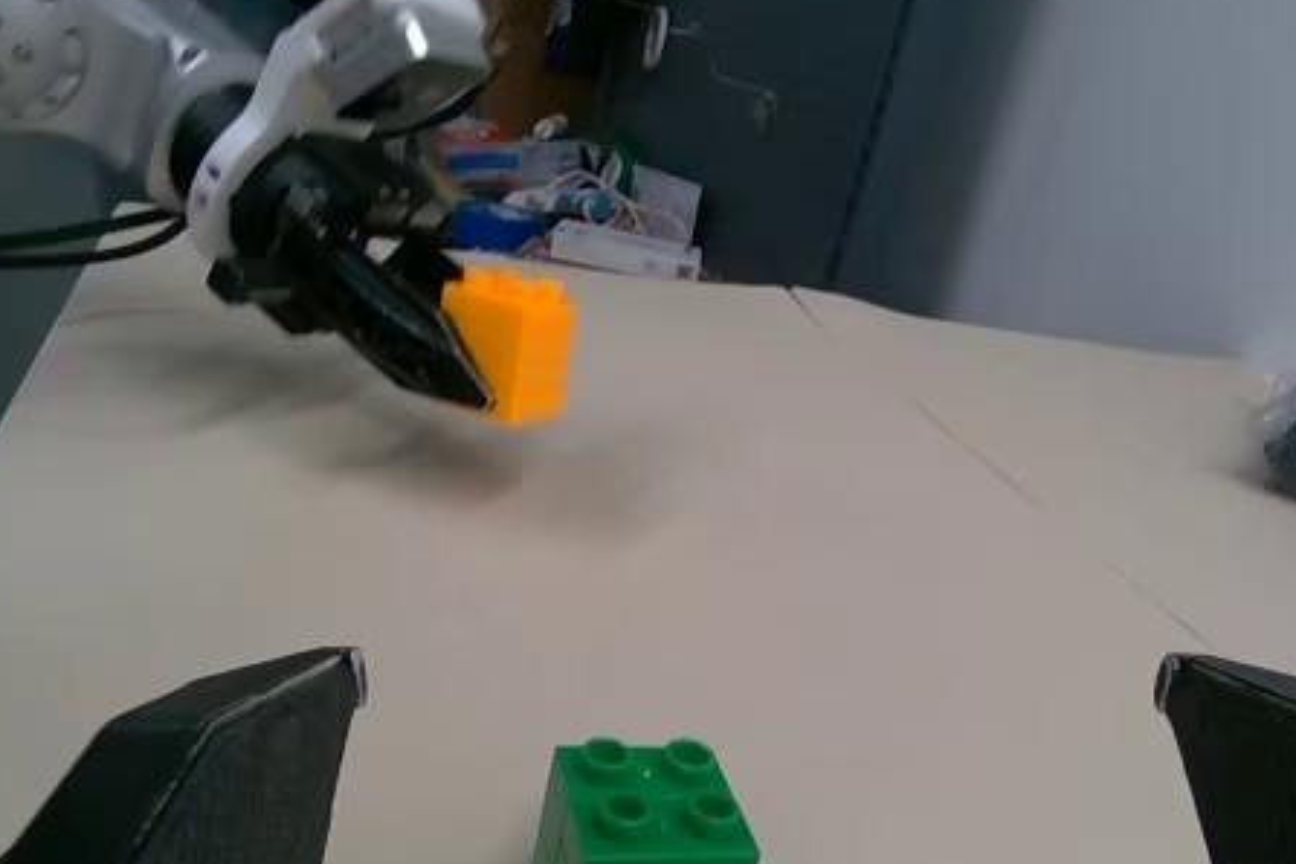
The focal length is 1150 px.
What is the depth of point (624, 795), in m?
0.19
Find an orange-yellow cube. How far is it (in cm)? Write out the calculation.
Pixel: (517, 323)
Edge pixels: (510, 273), (510, 421)
Size in the image = 421 - 273 = 148 px
True size ≈ 4.4 cm
Distance from the camera = focal length · true size / size in the image = 1150 · 4.4 / 148 = 34.2 cm
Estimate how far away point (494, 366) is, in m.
0.35
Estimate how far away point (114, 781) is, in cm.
6.8
